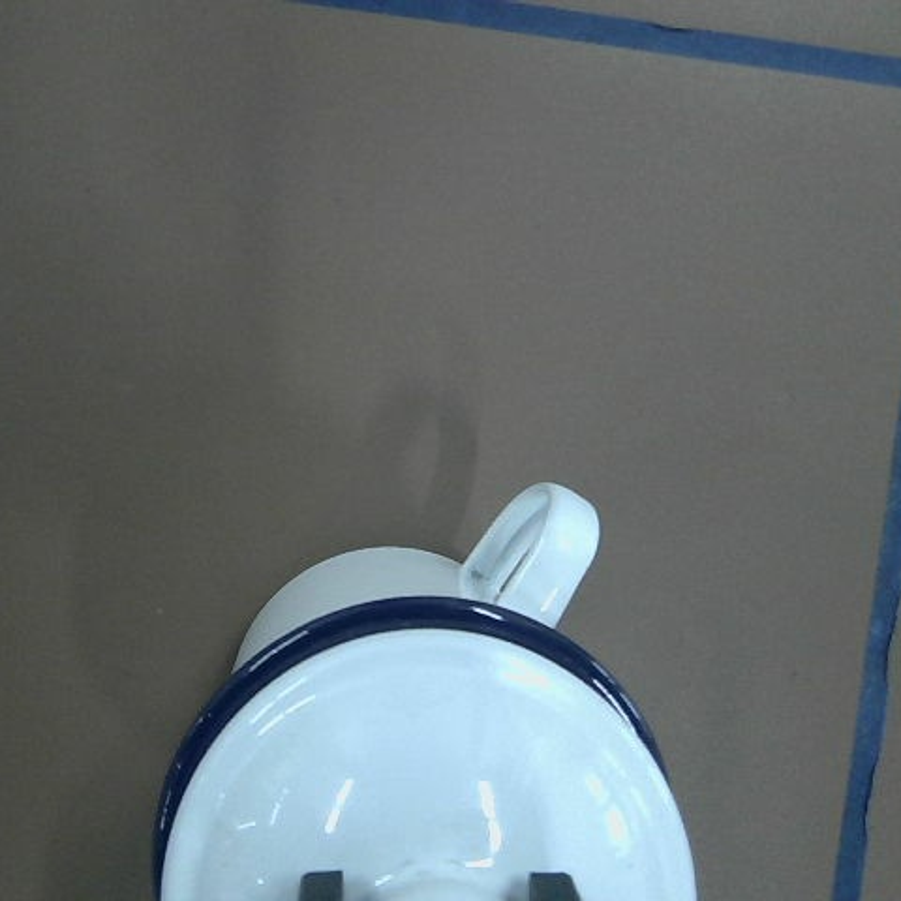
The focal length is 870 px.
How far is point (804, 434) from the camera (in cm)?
28.6
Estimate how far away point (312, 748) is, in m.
0.155
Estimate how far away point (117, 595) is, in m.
0.279
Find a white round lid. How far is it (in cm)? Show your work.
Pixel: (410, 761)
Endpoints: (196, 764), (656, 764)
Size in the image = 656 − 196 = 460 px
Physical size ≈ 8.6 cm
Depth = focal length × physical size ÷ size in the image = 870 × 8.6 ÷ 460 = 16.3 cm
